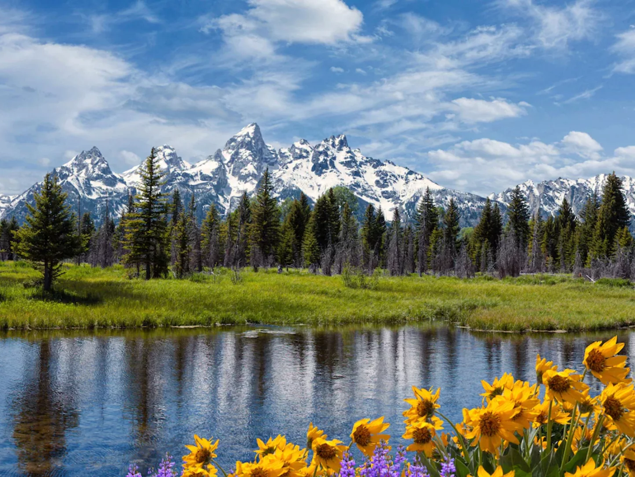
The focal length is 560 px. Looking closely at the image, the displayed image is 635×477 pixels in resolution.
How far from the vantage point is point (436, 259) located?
2919 inches

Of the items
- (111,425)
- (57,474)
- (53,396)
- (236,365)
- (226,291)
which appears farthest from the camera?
(226,291)

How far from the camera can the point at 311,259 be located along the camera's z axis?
74687mm

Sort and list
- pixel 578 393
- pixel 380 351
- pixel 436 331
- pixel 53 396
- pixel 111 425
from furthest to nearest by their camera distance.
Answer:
1. pixel 436 331
2. pixel 380 351
3. pixel 53 396
4. pixel 111 425
5. pixel 578 393

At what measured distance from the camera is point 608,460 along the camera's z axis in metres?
2.88

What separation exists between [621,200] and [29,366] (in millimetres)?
80484

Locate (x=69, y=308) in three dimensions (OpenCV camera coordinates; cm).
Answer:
(-1210, 342, 2725)

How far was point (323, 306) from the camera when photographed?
3306cm

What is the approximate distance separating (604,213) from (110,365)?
76267 mm

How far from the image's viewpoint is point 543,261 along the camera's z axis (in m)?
78.7

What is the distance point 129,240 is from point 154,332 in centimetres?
2194

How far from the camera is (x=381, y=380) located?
15.9 m

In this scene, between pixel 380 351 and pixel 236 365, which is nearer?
pixel 236 365

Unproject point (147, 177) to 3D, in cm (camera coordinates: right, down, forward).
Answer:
(-1388, -498, 4553)

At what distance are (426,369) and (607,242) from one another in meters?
66.0

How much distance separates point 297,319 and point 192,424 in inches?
722

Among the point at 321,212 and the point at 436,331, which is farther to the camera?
the point at 321,212

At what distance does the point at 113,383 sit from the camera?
1501 centimetres

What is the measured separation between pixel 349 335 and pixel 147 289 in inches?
578

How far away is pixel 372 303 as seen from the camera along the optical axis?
35.5m

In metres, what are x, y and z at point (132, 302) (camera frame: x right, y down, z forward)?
(-9.74, 3.37, 29.31)

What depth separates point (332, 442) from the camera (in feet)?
8.29

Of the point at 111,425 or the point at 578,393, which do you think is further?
the point at 111,425
